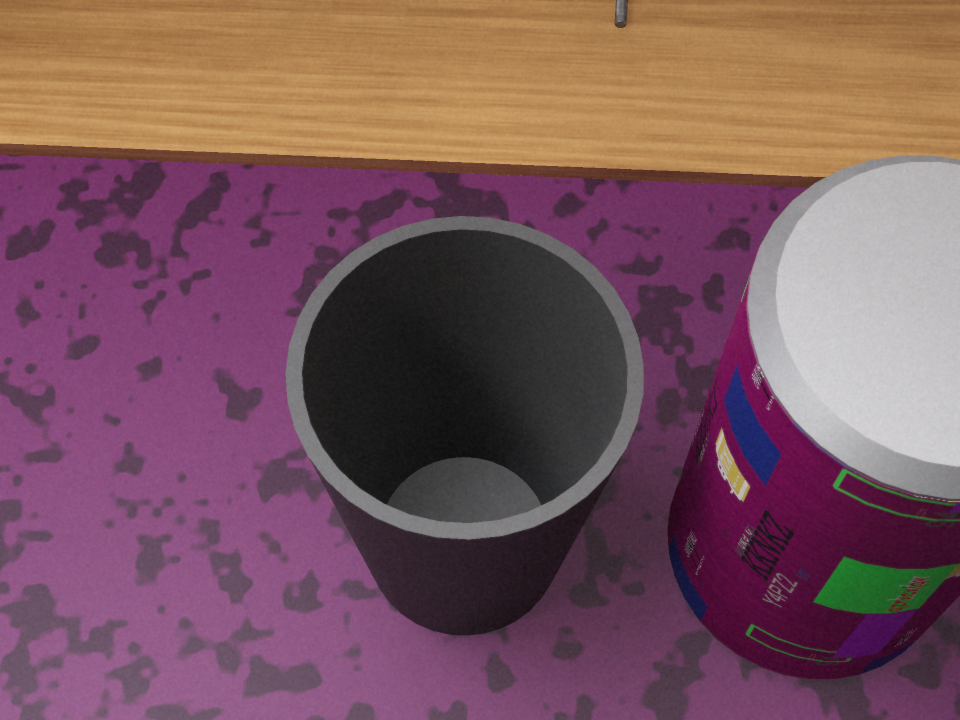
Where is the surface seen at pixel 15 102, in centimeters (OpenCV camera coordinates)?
(-12.5, -6.9, 41.6)

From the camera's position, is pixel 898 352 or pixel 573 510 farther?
pixel 573 510

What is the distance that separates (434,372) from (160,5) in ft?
0.52

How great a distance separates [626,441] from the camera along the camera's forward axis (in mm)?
278

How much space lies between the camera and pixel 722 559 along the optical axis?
0.32 m

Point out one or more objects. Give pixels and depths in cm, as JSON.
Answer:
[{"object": "can", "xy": [834, 431], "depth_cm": 25.1}]

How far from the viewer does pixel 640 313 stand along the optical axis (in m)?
0.40

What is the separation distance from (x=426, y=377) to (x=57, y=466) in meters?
0.10

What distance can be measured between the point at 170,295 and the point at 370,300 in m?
0.11

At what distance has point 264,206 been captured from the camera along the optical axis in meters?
0.41

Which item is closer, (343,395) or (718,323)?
(343,395)

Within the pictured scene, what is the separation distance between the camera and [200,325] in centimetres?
39.3

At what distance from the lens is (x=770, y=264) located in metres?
0.26

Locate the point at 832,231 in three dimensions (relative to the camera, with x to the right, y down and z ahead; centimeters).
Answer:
(6.1, -2.2, 26.6)

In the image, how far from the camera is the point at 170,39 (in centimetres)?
42.6

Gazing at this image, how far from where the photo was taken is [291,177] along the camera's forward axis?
413 mm

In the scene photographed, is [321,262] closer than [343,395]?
No

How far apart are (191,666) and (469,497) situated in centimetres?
7.5
